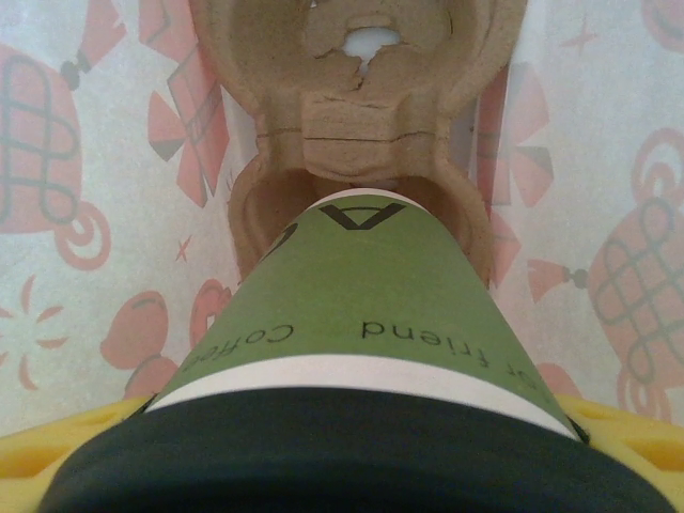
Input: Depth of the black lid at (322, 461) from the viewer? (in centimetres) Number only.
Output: 5
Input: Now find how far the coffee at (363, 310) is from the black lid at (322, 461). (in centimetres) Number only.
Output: 3
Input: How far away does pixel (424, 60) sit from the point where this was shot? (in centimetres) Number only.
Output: 16
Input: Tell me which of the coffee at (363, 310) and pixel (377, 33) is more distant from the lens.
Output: pixel (377, 33)
